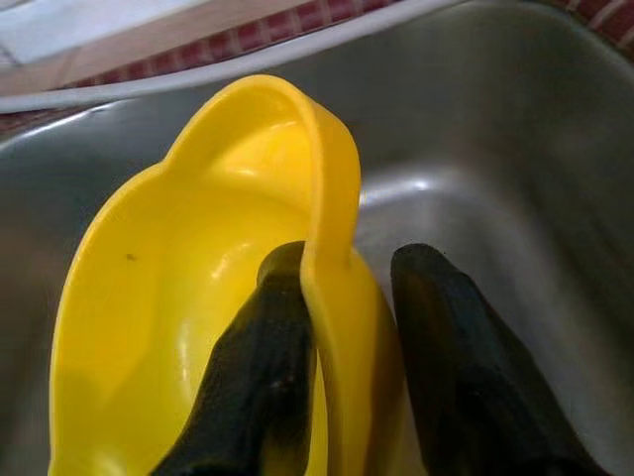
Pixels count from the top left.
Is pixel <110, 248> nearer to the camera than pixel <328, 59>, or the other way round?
pixel <110, 248>
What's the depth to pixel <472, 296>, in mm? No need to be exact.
69
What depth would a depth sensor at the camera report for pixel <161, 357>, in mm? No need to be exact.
149
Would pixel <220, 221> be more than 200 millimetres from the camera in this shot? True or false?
false
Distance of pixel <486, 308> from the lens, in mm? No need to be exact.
67
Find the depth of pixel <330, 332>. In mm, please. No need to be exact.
65
